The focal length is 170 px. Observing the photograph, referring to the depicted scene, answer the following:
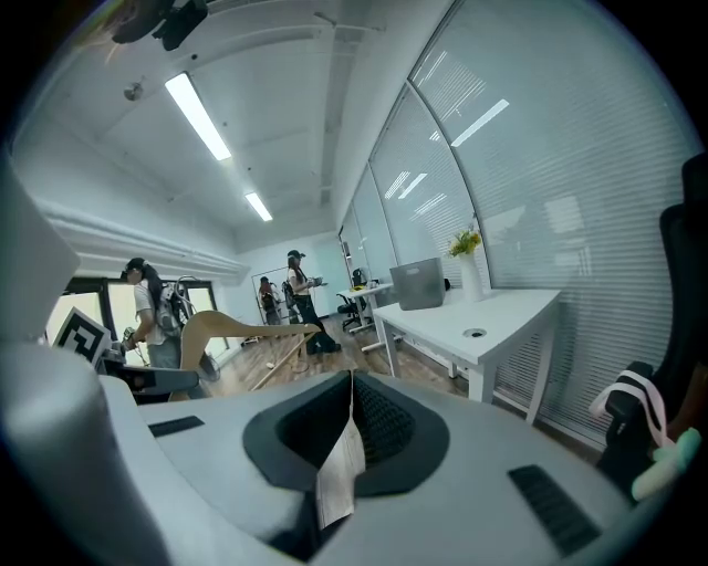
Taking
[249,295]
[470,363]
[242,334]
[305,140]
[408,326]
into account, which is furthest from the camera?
[249,295]

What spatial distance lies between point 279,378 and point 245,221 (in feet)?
14.096

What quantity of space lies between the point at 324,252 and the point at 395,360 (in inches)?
163.86

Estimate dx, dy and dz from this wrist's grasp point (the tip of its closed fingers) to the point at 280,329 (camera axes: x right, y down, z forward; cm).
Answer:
(-13.5, 3.3, 19.3)

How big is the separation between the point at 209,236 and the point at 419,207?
14.121 feet

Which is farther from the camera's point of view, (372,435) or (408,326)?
(408,326)

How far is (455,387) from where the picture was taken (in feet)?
3.473

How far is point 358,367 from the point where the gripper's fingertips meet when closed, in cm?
191.4

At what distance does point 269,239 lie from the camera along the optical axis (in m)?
4.430

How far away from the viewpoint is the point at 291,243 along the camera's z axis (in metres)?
4.577

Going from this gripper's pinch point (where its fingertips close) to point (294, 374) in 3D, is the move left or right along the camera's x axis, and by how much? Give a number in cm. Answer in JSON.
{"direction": "left", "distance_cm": 76.4}

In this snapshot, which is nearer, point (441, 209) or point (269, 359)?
point (441, 209)

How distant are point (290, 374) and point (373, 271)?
1982mm

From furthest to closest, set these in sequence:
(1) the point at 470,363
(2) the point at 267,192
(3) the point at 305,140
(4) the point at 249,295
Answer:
(4) the point at 249,295 → (2) the point at 267,192 → (3) the point at 305,140 → (1) the point at 470,363

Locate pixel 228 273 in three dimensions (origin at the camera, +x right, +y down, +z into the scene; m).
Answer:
(-3.083, -0.286, 3.517)

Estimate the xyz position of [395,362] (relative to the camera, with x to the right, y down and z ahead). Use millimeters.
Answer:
(277, 523, 1063)

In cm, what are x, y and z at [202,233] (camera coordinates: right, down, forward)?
(-330.9, -112.6, 282.3)

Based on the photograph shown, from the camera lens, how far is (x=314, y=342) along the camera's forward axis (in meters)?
2.453

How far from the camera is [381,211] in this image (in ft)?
6.358

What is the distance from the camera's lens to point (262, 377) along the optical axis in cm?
195.8

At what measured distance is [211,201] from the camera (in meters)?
2.728

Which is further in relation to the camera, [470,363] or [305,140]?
[305,140]

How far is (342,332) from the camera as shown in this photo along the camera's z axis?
3.228m

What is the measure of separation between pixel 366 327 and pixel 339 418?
308.4cm

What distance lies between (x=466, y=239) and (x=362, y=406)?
2.561 ft

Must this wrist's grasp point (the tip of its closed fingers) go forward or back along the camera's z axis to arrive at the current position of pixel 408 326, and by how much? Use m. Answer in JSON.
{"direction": "forward", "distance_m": 0.530}

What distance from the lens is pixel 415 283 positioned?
80.5 centimetres
